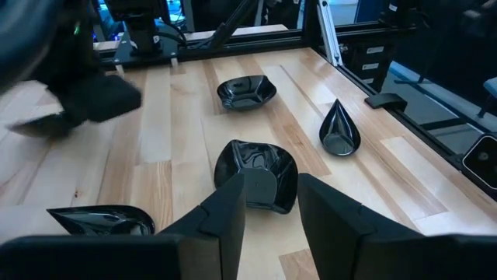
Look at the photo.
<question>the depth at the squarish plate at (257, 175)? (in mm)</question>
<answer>around 259 millimetres</answer>
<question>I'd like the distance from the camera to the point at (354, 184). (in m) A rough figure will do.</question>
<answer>around 0.27 metres</answer>
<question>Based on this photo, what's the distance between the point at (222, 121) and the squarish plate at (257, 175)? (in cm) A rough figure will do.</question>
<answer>around 13 centimetres</answer>
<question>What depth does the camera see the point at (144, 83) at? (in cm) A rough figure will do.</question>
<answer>around 46 centimetres</answer>
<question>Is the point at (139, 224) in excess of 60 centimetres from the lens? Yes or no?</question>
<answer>no</answer>
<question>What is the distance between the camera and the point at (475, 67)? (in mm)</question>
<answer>around 1700 millimetres</answer>
